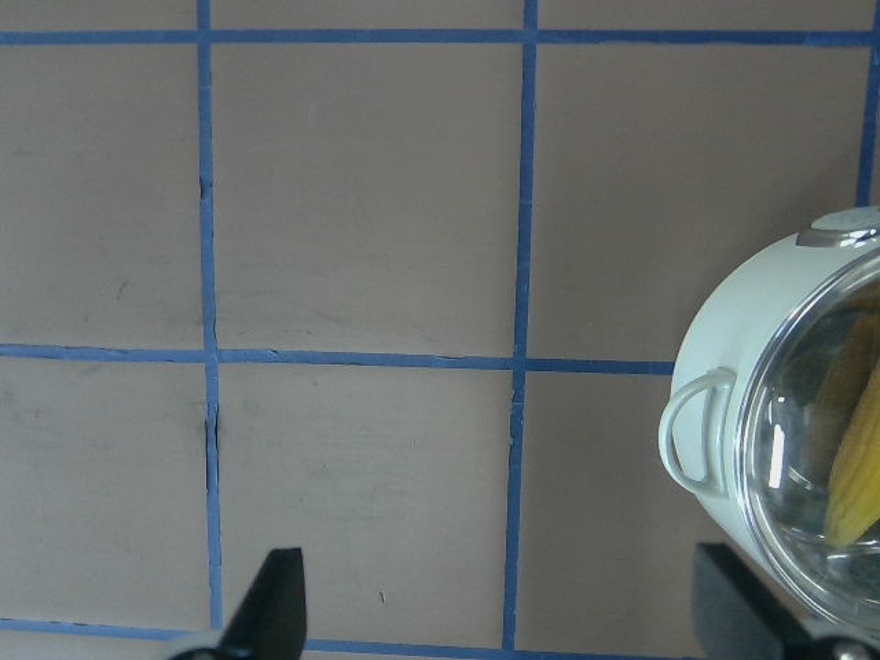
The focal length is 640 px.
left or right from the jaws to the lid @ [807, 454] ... Right.
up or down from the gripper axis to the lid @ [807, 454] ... Down.
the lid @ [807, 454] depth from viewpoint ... 43.6cm.
